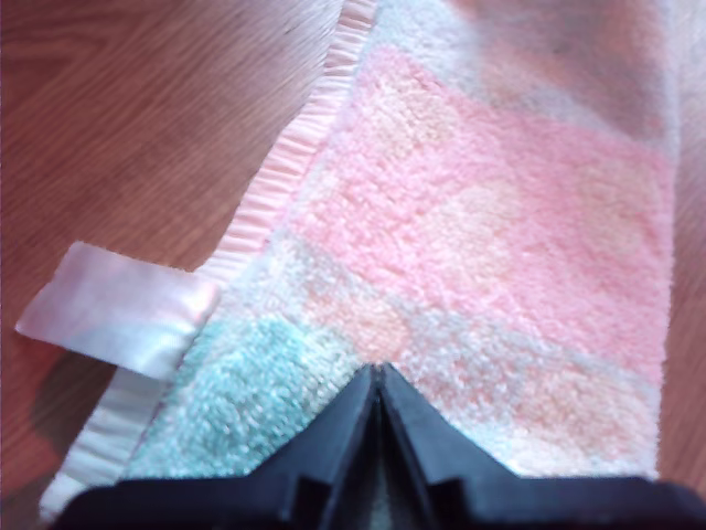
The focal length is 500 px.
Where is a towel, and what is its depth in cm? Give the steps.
Location: (455, 220)
Opposite edges: (223, 238), (671, 238)
Span in the image = 671 - 223 = 448 px
Real span ≈ 14.0 cm
Distance = focal length · real span / span in the image = 500 · 14.0 / 448 = 15.6 cm
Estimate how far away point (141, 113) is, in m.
0.176
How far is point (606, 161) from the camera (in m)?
0.165
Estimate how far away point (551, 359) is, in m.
0.135
